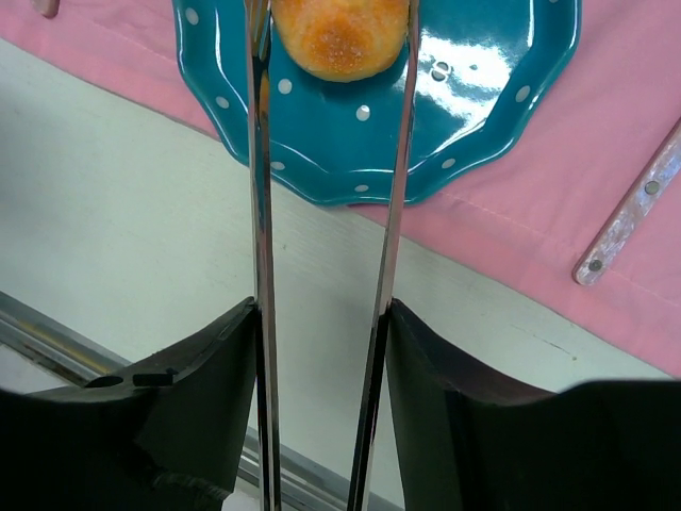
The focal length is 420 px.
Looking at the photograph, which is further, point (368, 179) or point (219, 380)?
point (368, 179)

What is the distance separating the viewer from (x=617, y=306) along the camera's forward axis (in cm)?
22.6

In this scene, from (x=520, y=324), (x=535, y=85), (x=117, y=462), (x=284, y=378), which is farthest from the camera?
(x=284, y=378)

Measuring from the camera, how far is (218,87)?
0.223 metres

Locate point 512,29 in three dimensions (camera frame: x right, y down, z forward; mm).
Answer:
(82, -111, 196)

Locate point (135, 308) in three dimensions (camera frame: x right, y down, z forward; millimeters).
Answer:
(-143, 32, 289)

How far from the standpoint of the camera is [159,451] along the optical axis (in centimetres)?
6.5

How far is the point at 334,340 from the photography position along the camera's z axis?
0.876 feet

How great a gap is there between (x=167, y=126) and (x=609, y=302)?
273 millimetres

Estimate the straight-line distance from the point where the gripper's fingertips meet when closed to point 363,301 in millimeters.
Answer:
109

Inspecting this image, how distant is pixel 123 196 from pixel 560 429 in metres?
0.286

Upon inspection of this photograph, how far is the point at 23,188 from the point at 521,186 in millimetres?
317

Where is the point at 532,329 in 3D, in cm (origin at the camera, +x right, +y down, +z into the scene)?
(11.2, 3.9, 24.2)

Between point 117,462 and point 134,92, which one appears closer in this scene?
point 117,462

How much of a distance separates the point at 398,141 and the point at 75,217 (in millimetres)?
221

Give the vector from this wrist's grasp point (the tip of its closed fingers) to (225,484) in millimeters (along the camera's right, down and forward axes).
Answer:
(-23, 40, -45)

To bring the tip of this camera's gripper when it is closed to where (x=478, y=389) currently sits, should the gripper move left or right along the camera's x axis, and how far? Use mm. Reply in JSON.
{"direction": "right", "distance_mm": 30}

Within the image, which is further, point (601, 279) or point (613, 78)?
point (601, 279)

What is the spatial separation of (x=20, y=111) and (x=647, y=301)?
0.393m

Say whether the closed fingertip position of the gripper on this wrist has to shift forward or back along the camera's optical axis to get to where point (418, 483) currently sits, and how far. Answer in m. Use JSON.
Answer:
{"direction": "back", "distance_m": 0.061}

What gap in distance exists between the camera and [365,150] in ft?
0.734

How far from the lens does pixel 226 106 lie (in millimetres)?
223

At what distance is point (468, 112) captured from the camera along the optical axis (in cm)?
20.9

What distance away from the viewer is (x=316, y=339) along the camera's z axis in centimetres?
26.9

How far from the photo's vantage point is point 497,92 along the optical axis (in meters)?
0.204

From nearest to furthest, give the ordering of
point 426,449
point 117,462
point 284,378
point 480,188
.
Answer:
1. point 117,462
2. point 426,449
3. point 480,188
4. point 284,378

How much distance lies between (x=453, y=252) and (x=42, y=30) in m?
0.275
